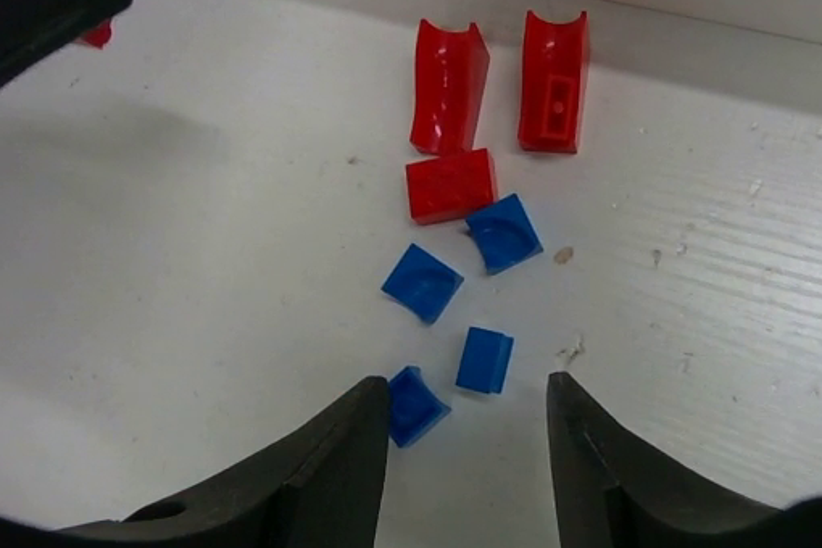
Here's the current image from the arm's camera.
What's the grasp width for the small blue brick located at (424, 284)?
About 0.017 m, judging by the image.

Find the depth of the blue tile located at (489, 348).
Approximately 0.162 m.

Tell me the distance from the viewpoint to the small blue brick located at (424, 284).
Around 0.174 m.

